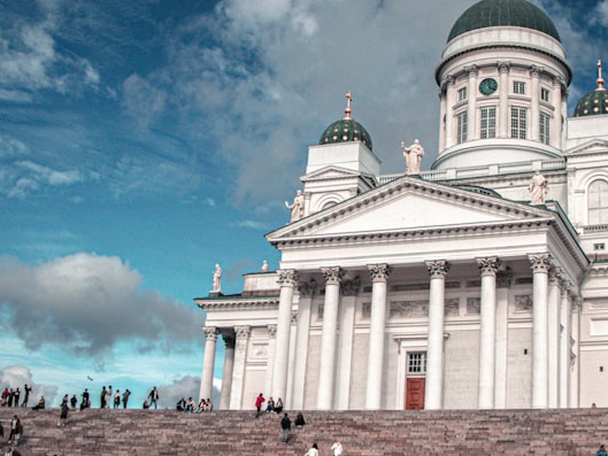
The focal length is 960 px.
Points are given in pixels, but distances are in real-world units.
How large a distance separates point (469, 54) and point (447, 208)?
749 inches

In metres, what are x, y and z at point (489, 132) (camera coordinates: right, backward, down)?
(11.32, -57.66, -5.83)

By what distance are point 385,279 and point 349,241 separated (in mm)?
2630

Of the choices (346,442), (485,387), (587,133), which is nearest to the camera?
(346,442)

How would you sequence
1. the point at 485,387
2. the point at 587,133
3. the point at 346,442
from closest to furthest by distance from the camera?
1. the point at 346,442
2. the point at 485,387
3. the point at 587,133

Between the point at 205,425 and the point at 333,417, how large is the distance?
491 centimetres

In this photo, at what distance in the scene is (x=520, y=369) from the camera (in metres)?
42.9

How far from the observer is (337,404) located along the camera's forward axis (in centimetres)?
4581

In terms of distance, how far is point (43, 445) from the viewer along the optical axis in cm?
3603

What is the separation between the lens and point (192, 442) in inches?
1368

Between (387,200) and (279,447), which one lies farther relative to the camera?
(387,200)

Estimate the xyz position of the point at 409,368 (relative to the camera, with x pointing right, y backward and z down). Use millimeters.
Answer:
(5112, -46015, 6761)

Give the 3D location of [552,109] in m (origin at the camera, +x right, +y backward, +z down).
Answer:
(15.57, -58.78, -7.42)

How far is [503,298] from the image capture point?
43.9 meters

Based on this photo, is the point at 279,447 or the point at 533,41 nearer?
the point at 279,447

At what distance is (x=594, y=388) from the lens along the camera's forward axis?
152 ft

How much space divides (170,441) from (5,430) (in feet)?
24.5

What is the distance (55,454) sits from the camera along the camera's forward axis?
34.7 m

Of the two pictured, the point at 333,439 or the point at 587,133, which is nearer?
the point at 333,439

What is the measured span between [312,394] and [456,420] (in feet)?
49.4

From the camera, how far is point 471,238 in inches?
1687

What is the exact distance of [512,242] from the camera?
138 feet

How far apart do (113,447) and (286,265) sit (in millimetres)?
14538
